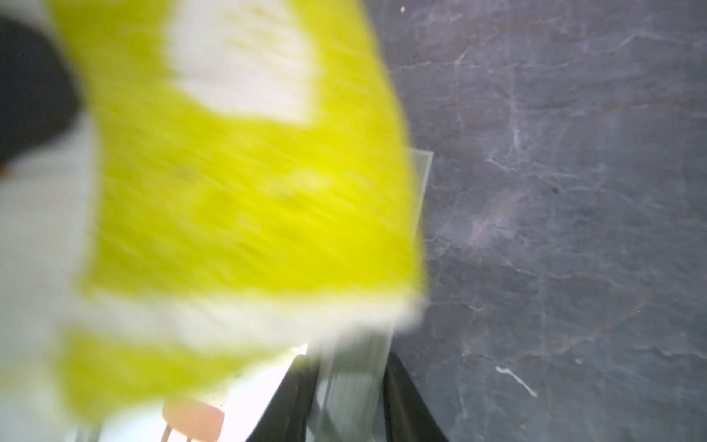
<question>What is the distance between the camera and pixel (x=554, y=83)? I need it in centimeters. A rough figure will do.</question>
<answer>approximately 9cm</answer>
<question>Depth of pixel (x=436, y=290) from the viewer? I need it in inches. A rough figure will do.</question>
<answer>approximately 4in</answer>
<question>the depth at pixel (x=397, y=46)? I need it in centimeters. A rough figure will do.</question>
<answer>approximately 10cm</answer>
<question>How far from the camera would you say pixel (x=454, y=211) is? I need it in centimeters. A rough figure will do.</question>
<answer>approximately 10cm</answer>
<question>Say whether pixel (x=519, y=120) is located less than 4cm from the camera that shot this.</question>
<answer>nope</answer>
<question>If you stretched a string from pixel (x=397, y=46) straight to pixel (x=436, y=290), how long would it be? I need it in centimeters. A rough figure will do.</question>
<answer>approximately 9cm</answer>
